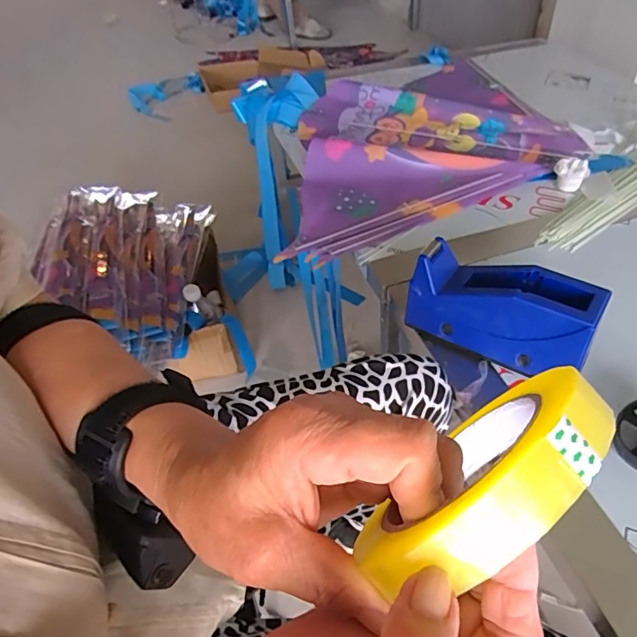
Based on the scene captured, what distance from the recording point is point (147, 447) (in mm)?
223

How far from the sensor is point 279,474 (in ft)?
0.544

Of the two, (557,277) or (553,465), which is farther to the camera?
(557,277)

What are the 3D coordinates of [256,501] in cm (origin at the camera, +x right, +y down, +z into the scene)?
(-2.1, 6.4, 17.0)

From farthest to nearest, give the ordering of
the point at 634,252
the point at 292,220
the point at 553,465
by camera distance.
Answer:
the point at 292,220
the point at 634,252
the point at 553,465

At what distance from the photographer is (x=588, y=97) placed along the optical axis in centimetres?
104.1

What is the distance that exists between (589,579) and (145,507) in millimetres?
344

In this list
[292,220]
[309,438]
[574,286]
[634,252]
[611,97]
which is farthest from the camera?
[292,220]

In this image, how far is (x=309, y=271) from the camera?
71.7cm

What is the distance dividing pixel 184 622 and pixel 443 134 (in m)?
0.883

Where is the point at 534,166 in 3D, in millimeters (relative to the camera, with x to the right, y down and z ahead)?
(358, -247, 801)

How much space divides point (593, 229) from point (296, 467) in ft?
2.243

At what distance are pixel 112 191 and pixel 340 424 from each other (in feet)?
4.029

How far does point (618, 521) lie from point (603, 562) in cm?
4.4

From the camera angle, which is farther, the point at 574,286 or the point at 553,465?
the point at 574,286

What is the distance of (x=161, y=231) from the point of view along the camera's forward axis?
1221 millimetres

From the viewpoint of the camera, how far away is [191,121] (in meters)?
2.237

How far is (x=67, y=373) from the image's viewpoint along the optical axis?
0.266 metres

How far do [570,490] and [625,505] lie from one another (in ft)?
1.151

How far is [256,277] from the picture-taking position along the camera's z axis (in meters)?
1.438

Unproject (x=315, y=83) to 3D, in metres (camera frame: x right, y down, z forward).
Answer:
(0.001, -0.482, 1.094)

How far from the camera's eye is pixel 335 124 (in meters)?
0.996

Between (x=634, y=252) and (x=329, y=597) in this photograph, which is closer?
(x=329, y=597)
